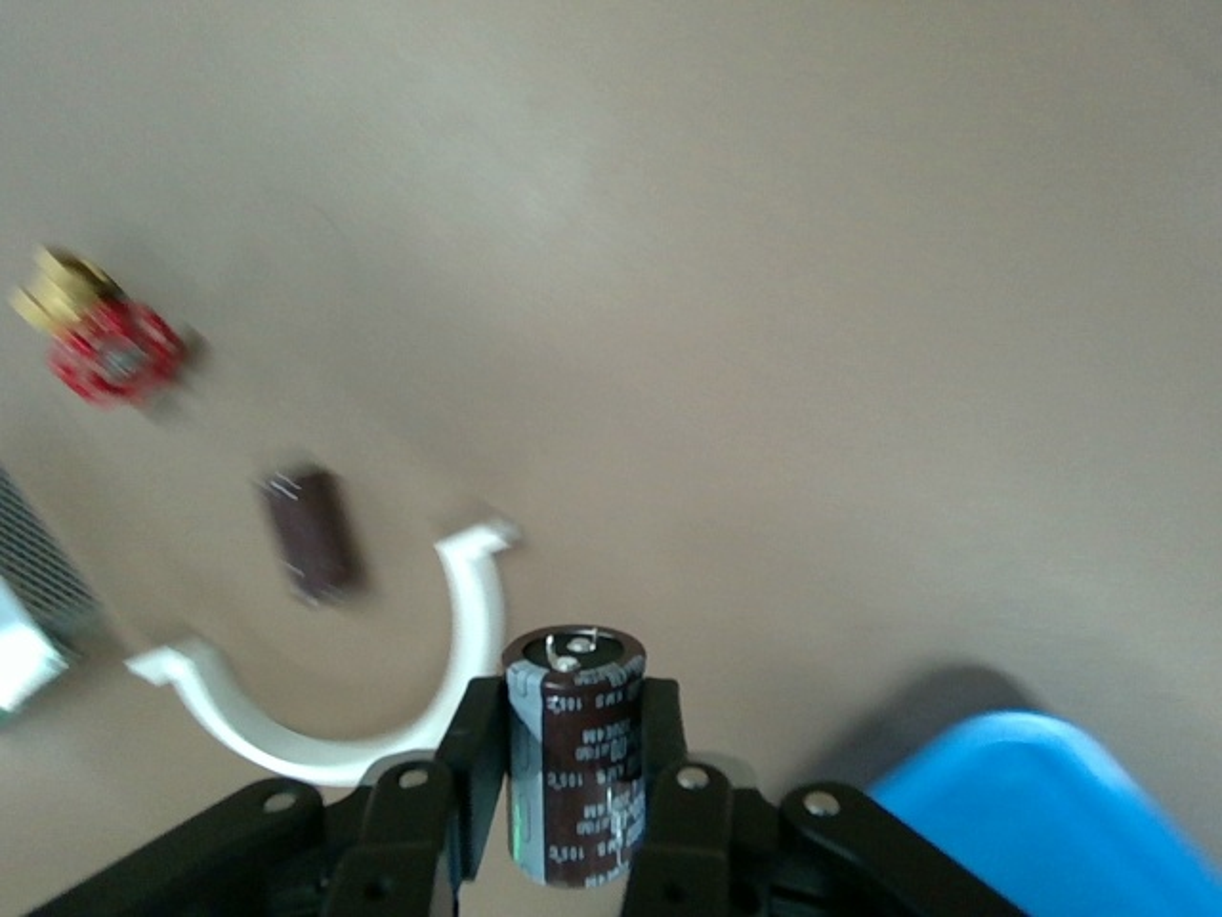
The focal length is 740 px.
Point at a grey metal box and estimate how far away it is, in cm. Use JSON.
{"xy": [29, 575], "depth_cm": 36.4}
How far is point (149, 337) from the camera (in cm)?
33.8
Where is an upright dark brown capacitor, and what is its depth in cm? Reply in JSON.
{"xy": [575, 765], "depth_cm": 14.3}
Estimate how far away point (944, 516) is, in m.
0.33
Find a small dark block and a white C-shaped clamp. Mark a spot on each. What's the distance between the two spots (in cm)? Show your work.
Small dark block: pixel (310, 535), depth ≈ 34.0 cm
White C-shaped clamp: pixel (329, 759), depth ≈ 36.2 cm
Gap in the image plane ≈ 11.2 cm
Depth gap = 36.2 - 34.0 = 2.2 cm
Total distance = √(gap in the image plane² + depth gap²) = √(11.2² + 2.2²) = 11.4 cm
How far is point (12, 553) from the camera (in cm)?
36.4
